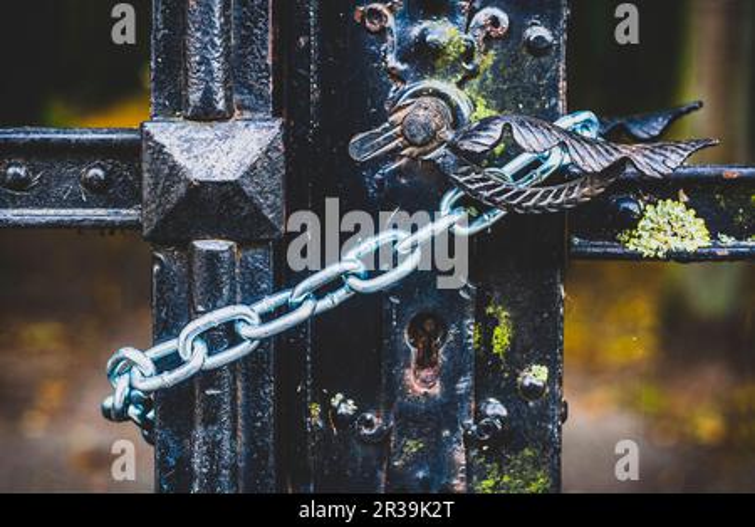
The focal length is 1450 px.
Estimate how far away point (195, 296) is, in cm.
72.2
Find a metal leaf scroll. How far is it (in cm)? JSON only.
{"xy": [574, 145], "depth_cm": 69.0}
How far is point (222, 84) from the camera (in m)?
0.71
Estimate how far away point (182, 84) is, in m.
0.72
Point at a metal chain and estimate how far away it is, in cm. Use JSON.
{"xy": [297, 302], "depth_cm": 70.7}
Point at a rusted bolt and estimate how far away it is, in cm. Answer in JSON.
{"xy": [426, 123], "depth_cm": 71.4}
